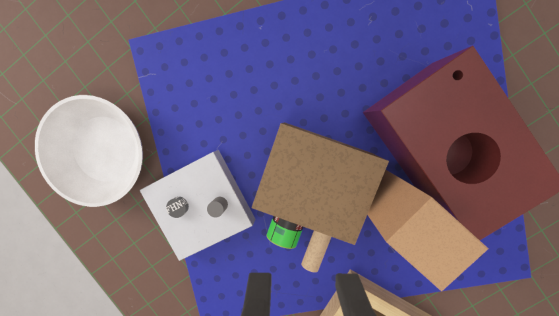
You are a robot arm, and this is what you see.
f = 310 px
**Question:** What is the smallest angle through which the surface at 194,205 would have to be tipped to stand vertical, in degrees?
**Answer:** 90 deg.

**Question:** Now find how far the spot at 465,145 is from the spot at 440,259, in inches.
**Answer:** 4 inches.

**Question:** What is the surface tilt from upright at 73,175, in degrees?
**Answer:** 39 deg.

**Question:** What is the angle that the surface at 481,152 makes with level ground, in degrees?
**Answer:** 90 deg.

